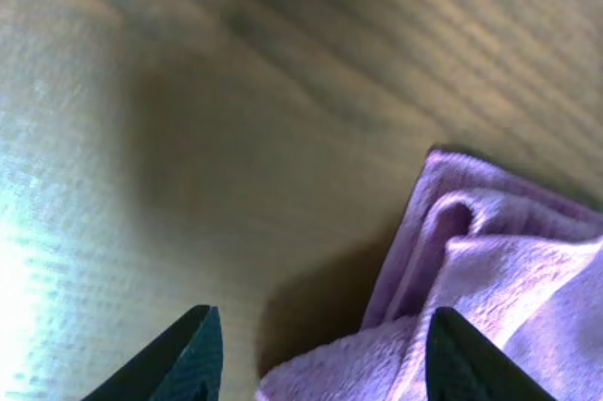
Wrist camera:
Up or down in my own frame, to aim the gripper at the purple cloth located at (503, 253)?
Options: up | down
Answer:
down
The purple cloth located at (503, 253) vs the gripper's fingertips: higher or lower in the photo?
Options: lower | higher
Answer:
higher
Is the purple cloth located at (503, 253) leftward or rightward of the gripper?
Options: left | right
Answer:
right
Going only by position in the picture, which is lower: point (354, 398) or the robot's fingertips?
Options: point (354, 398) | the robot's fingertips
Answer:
point (354, 398)
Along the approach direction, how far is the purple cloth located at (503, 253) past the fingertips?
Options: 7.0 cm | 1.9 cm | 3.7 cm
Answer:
7.0 cm
